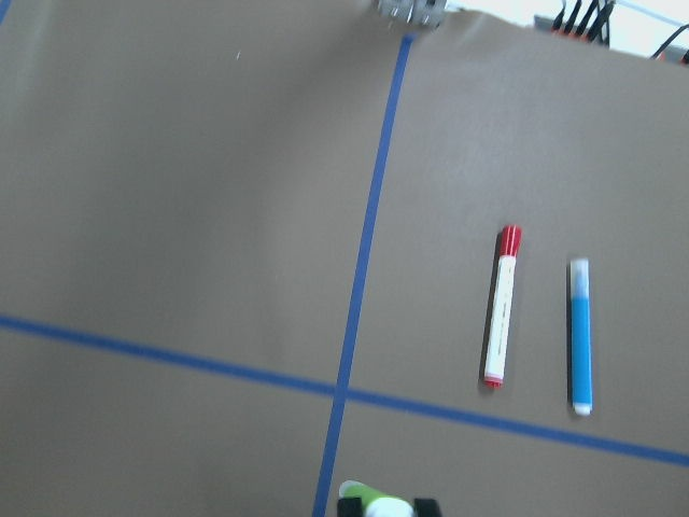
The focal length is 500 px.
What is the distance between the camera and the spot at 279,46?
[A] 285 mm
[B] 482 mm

B

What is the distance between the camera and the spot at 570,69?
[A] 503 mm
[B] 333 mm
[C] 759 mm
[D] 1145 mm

A

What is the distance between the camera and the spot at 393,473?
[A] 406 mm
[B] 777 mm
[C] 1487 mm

A

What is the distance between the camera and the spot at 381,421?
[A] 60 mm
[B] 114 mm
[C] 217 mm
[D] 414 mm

D

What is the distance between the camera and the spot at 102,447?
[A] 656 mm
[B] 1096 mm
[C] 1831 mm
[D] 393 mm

D

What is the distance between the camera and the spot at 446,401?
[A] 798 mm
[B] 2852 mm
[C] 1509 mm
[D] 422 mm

D

